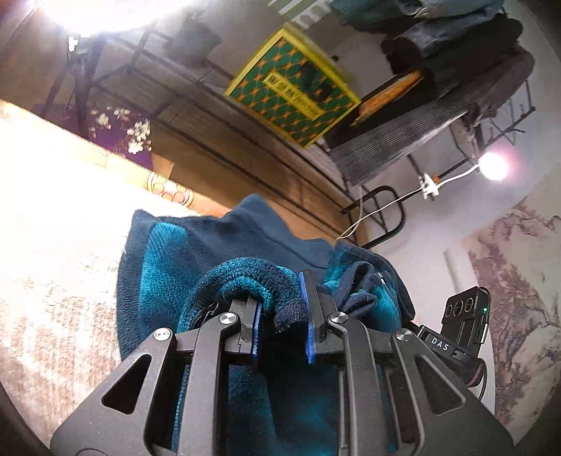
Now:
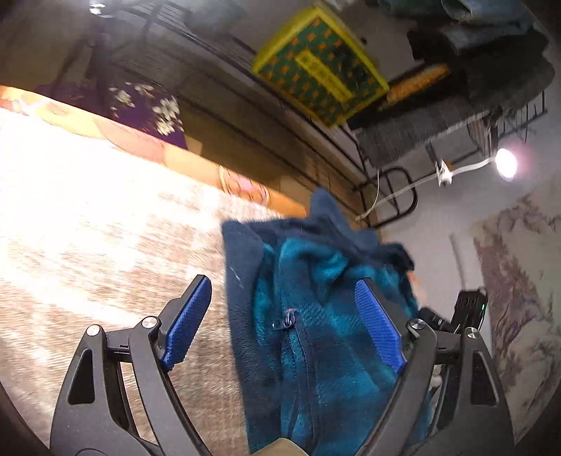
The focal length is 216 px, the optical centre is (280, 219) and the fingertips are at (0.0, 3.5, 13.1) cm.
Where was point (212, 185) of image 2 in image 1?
[138, 186]
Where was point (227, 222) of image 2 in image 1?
[135, 212]
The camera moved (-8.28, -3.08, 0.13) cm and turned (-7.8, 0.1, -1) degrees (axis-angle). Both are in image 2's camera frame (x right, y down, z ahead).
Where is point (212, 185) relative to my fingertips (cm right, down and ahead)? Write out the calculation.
Same point in image 1: (138, 186)
Lens distortion: too large to triangulate
Estimated depth: about 16.8 cm
Right of the camera: about -5.5 cm
Down from the camera: about -2.7 cm
Offset = (right, down, depth) - fingertips = (-5.5, -2.7, 16.8) - (0.0, 3.5, 13.1) = (-5.5, -6.2, 3.7) cm
Between the fingers? no
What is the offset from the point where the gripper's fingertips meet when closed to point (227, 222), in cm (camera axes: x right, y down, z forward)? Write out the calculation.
Same point in image 1: (135, 212)
Lens distortion: too large to triangulate
Estimated depth: about 15.5 cm
Right of the camera = (x - centre x) * depth / focal length = (227 - 280) * 15.5 / 216 = -3.8 cm
Down from the camera = (y - centre y) * depth / focal length = (222 - 219) * 15.5 / 216 = 0.2 cm
Offset = (right, down, depth) - fingertips = (-3.8, 0.2, 15.5) - (0.0, 3.5, 13.1) = (-3.8, -3.3, 2.4) cm
Between the fingers? no
